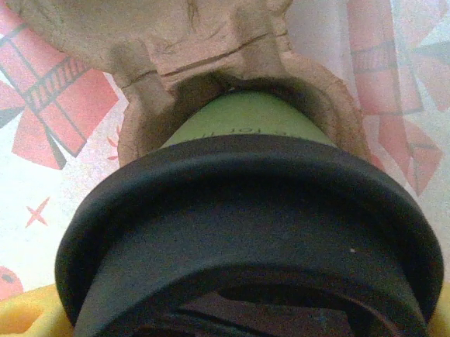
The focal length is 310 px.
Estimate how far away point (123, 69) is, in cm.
12.6
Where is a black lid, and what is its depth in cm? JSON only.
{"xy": [248, 208], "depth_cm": 5.5}
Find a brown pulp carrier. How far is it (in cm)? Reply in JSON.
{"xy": [156, 53], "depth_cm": 12.5}
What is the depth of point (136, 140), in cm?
13.1
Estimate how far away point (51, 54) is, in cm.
13.9
